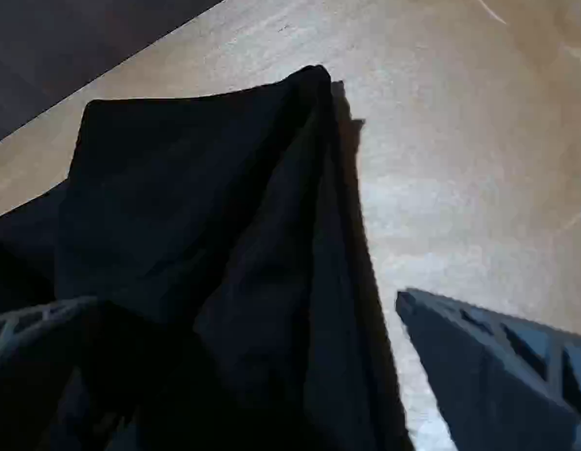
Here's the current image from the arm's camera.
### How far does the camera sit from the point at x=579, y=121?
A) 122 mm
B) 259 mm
A

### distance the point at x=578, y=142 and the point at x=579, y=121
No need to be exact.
6 mm

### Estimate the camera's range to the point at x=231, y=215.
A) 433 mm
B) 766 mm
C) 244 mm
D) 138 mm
D

